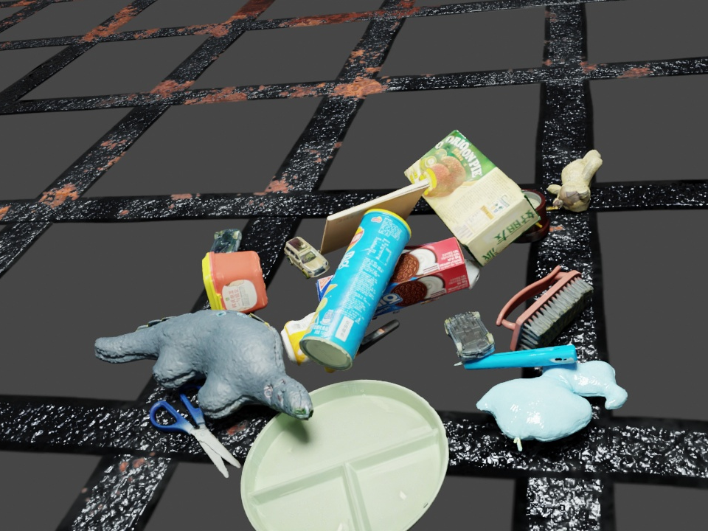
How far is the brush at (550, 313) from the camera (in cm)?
88.4
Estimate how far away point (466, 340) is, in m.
0.86
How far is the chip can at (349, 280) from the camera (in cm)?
86.8
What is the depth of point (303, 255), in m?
1.04
